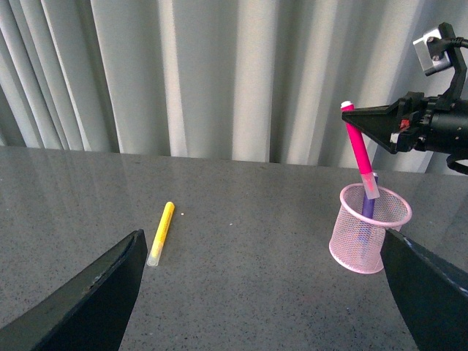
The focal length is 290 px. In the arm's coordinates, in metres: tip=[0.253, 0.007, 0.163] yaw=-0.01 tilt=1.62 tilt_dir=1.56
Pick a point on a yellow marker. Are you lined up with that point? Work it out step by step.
Yellow marker: at (155, 254)
Going straight down, the gripper lands: below the image
Gap right in the image ~ -0.112 m
Gap up in the image ~ 0.236 m
Image right, in the arm's axes = (cos(yaw), sin(yaw)) = (cos(-0.01), sin(-0.01)) = (1.000, -0.010)
Image up, in the arm's axes = (-sin(yaw), cos(yaw)) = (0.010, 1.000)
Move = gap right * image right + gap up * image up = -0.112 * (1.000, -0.010) + 0.236 * (0.010, 1.000) = (-0.110, 0.237) m
New position = tip + move = (0.253, 0.007) + (-0.110, 0.237) = (0.143, 0.244) m
Length of the move = sqrt((-0.110)**2 + 0.237**2) = 0.261 m
Lined up (within 0.02 m)? 0.261 >= 0.02, so no
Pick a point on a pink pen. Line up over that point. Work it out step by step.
Pink pen: at (356, 139)
Going straight down, the gripper lands: below the image
Gap right in the image ~ 0.140 m
Gap up in the image ~ 0.247 m
Image right, in the arm's axes = (cos(yaw), sin(yaw)) = (cos(-0.01), sin(-0.01)) = (1.000, -0.010)
Image up, in the arm's axes = (-sin(yaw), cos(yaw)) = (0.010, 1.000)
Move = gap right * image right + gap up * image up = 0.140 * (1.000, -0.010) + 0.247 * (0.010, 1.000) = (0.142, 0.246) m
New position = tip + move = (0.253, 0.007) + (0.142, 0.246) = (0.395, 0.253) m
Length of the move = sqrt(0.142**2 + 0.246**2) = 0.284 m
Lined up before moving (within 0.02 m)? 0.284 >= 0.02, so no
